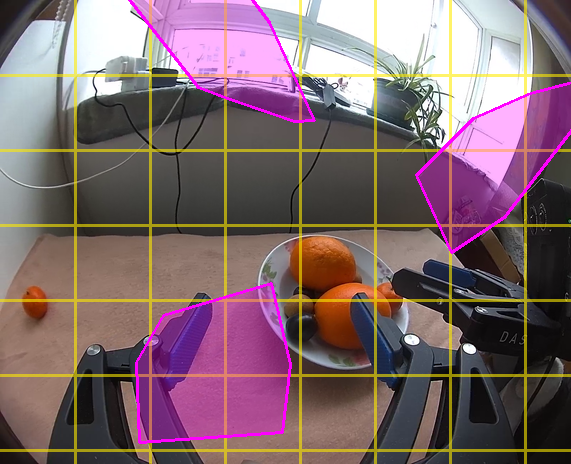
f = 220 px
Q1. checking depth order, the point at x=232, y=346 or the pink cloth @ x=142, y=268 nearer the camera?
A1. The point at x=232, y=346.

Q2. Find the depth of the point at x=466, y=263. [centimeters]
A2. It's roughly 64.3 centimeters from the lens.

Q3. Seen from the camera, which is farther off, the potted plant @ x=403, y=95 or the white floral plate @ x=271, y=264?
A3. I think the potted plant.

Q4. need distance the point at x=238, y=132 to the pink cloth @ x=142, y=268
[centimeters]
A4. Roughly 26.5 centimeters.

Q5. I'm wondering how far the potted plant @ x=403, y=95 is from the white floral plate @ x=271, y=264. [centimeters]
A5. My estimate is 51.2 centimeters.

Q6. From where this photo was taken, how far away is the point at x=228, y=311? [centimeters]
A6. I'd estimate 21.5 centimeters.

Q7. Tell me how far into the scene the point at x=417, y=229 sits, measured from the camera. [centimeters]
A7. The depth is 68.5 centimeters.

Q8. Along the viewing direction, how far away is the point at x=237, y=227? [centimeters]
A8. Roughly 46.9 centimeters.

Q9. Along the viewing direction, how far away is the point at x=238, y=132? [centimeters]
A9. 34.4 centimeters from the camera.

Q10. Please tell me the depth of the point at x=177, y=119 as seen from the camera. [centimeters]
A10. Estimated at 29.7 centimeters.

